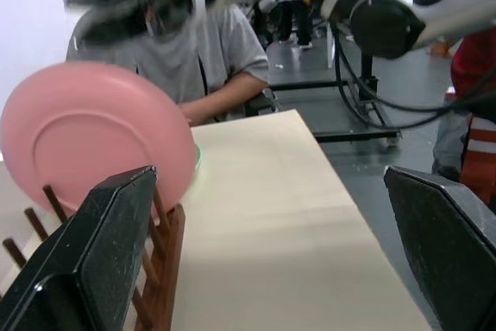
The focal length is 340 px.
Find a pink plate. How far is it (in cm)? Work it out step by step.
Pixel: (81, 124)
Edges: (0, 138), (190, 133)
Size in the image = sqrt((190 - 0)**2 + (138 - 133)**2) = 190 px
Real size ~ 19.3 cm
Depth = focal length * real size / size in the image = 340 * 19.3 / 190 = 34.5 cm
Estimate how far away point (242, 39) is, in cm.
95.4
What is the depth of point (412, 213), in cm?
8.8
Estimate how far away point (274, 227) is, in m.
0.38
